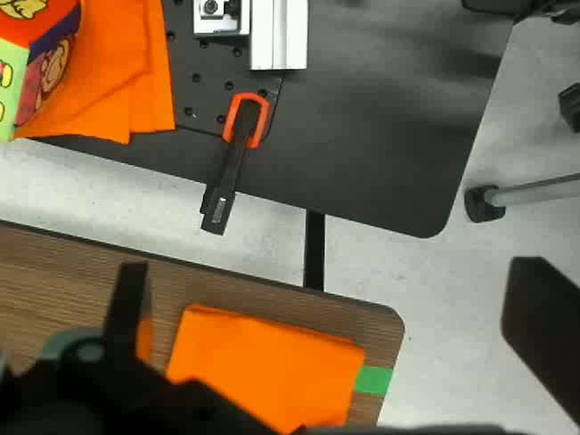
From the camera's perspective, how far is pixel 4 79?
37.5 cm

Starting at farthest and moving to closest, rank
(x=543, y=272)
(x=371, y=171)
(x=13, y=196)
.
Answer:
(x=13, y=196) → (x=371, y=171) → (x=543, y=272)

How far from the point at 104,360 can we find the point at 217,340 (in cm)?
42.3

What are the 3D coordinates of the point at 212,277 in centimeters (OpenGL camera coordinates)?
(-6.4, -4.9, -53.0)

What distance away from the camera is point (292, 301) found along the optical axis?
540 mm

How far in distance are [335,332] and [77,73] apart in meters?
0.291

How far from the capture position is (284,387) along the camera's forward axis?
1.769 ft

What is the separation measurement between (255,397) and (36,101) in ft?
0.954

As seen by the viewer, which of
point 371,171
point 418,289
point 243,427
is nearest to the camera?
point 243,427

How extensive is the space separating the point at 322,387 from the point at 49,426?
453 mm

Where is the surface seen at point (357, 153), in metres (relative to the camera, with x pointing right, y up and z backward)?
(0.052, 0.050, -0.519)

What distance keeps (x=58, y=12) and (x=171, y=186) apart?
800 millimetres

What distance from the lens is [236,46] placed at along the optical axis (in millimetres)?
487

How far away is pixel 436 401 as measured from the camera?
4.427 feet

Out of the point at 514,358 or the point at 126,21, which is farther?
the point at 514,358

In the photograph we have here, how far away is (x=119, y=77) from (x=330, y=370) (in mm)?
286

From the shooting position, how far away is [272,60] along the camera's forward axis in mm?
466

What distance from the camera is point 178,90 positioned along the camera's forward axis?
0.491 meters

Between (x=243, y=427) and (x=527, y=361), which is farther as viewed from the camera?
(x=527, y=361)

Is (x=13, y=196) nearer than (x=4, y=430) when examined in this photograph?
No

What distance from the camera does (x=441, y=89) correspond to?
0.514 metres

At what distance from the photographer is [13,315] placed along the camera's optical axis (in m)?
0.524

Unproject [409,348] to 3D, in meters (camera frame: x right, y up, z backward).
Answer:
(0.231, -0.259, -1.321)
